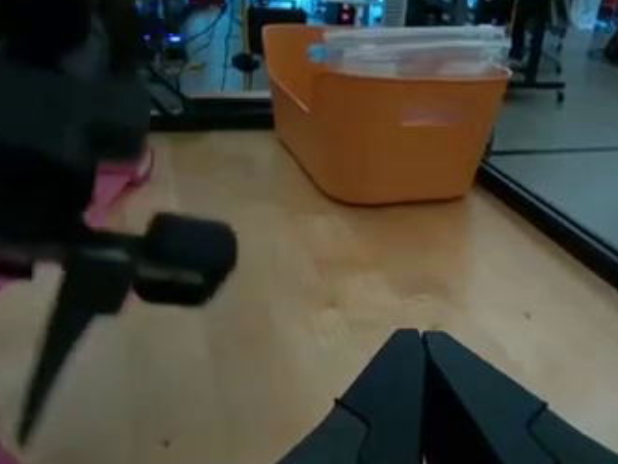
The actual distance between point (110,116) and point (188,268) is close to 7.9 centimetres.
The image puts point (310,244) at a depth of 47.4 centimetres.
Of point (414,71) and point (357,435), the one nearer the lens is point (357,435).
